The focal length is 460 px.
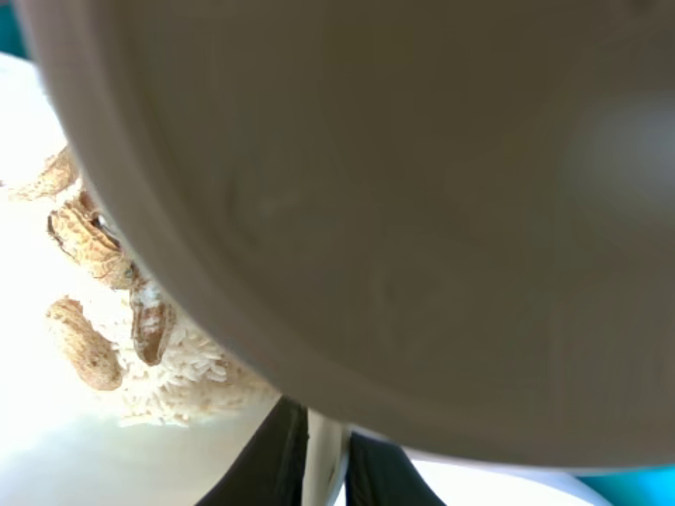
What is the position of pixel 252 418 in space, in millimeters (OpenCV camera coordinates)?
(-26, 51, 139)

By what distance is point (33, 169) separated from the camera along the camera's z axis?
11.4cm

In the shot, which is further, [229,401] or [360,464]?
[229,401]

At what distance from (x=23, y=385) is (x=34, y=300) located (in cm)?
2.7

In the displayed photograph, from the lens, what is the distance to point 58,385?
134 millimetres

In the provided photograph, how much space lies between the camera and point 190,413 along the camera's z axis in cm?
13.9

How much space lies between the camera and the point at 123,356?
0.133 m

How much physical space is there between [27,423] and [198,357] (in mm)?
55

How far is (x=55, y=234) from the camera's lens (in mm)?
121

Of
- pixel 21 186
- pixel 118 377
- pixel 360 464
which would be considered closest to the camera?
pixel 360 464

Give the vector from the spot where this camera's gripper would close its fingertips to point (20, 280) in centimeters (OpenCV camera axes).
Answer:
(-8.5, -2.6, 2.9)

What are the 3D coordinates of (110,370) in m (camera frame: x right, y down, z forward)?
(-0.068, 0.035, 0.134)

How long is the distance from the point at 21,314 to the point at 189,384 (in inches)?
2.02

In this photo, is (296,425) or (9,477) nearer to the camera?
(296,425)

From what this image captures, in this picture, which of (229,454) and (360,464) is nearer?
(360,464)

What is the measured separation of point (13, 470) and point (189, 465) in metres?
0.051

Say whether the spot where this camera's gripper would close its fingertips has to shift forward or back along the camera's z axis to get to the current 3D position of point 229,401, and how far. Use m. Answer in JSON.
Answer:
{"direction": "forward", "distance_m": 0.044}

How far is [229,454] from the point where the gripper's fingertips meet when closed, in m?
0.058

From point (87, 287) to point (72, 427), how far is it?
0.152 ft

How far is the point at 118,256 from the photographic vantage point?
4.89 inches

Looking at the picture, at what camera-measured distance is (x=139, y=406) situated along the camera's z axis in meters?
0.138

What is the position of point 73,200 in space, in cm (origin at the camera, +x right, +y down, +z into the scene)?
(-7.1, -1.4, 12.0)

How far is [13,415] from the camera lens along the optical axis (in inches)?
5.17

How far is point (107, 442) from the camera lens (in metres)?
0.138

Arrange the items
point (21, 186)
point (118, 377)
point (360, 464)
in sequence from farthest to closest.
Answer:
point (118, 377) → point (21, 186) → point (360, 464)

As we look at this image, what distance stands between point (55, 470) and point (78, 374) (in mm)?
30

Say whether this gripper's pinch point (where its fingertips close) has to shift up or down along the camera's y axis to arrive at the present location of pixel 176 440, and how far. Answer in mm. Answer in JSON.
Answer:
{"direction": "down", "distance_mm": 24}
